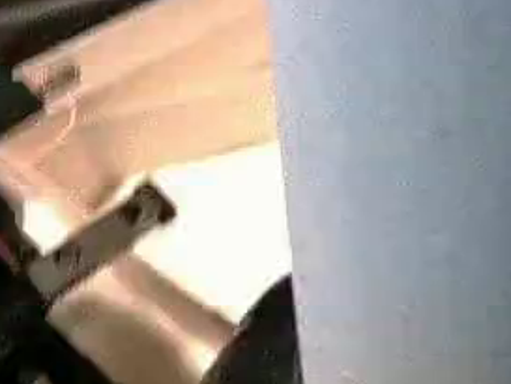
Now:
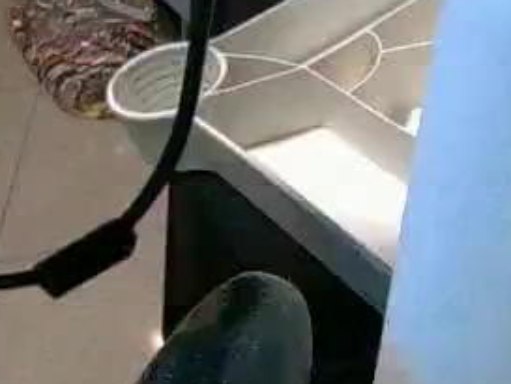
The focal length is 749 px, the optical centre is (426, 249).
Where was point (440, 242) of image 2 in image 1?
moved
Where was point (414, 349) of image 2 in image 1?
moved
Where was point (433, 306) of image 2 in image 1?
moved
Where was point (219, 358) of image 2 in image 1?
on the gripper
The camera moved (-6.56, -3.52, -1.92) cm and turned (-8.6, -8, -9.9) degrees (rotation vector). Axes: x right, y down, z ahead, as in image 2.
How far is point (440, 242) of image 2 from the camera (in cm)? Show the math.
Match in image 1: it moved, so can't triangulate
Depth ≈ 7.6 cm
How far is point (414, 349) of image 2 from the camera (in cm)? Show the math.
Match in image 1: it moved, so can't triangulate
Depth ≈ 8.4 cm
